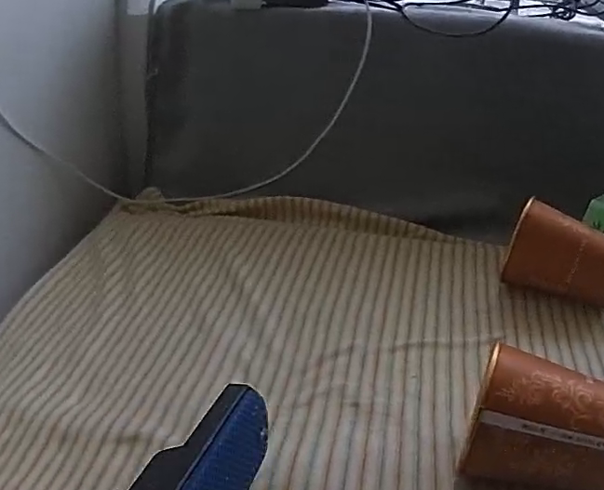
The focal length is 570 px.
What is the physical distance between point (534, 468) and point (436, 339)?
0.153 m

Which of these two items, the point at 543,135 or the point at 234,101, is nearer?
the point at 543,135

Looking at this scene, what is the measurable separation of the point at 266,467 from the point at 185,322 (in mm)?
150

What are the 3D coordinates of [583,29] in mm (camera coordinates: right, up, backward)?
(252, 205, -458)

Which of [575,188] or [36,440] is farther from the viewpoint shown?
[575,188]

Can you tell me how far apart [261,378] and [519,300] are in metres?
0.205

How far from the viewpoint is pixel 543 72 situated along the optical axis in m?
0.471

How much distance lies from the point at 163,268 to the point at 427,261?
22.1cm

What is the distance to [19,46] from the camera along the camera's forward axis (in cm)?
43.1

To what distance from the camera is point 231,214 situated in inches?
22.24

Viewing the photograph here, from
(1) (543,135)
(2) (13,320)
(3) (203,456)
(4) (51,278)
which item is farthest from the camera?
(1) (543,135)

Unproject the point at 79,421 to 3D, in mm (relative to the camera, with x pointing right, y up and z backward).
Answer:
(-138, -101, -313)

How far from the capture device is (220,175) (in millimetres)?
586

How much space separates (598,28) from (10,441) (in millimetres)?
593

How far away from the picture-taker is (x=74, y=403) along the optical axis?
0.328 m

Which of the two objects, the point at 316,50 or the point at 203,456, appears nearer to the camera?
the point at 203,456

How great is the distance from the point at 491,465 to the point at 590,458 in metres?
0.046

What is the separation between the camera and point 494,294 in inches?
16.65

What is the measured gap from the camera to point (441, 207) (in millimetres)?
538

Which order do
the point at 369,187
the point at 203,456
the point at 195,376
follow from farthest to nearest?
the point at 369,187
the point at 195,376
the point at 203,456

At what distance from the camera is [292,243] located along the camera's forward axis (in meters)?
0.499

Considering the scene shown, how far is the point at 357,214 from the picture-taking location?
53.9 centimetres

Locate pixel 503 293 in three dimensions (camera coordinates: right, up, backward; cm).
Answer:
(15.5, -3.8, -42.1)
